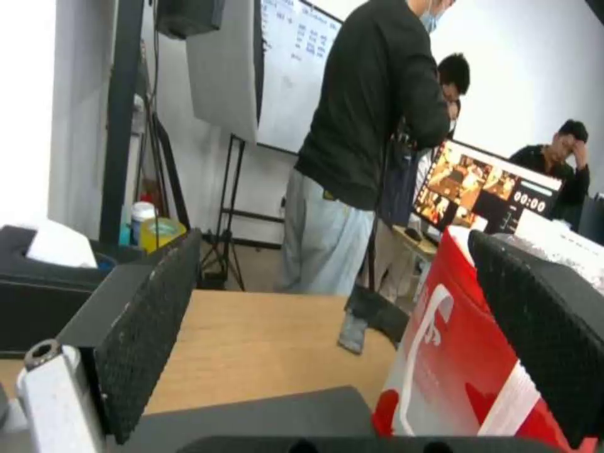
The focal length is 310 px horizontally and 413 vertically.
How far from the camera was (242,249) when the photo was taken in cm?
277.0

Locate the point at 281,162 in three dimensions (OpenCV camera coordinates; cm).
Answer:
(-18.0, -42.8, 271.7)

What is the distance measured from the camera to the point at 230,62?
1376 millimetres

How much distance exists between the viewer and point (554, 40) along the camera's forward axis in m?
3.30

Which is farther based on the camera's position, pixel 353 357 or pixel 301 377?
pixel 353 357

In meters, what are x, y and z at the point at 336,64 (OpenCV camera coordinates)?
(0.120, -0.417, 1.043)

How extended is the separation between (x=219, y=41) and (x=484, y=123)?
9.942 feet

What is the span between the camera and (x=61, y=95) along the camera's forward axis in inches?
19.31

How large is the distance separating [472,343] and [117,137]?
66.3cm

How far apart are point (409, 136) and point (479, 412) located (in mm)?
775

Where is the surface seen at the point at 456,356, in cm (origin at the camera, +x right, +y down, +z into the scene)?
(16.8, 10.6, 33.0)

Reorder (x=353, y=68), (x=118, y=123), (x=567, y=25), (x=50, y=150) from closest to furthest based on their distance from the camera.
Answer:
1. (x=50, y=150)
2. (x=118, y=123)
3. (x=353, y=68)
4. (x=567, y=25)

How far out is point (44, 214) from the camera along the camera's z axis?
49.6 cm

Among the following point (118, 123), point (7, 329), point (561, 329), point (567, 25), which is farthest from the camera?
point (567, 25)

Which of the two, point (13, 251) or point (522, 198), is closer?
point (13, 251)

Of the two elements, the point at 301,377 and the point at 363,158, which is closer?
the point at 301,377

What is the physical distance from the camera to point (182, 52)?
224.3 cm

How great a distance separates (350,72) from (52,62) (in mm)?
799

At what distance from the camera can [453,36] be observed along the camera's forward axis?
285.5 centimetres

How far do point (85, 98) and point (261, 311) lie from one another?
492 mm

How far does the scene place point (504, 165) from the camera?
1.32 metres

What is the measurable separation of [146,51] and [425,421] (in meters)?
2.47

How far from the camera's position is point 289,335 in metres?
0.63
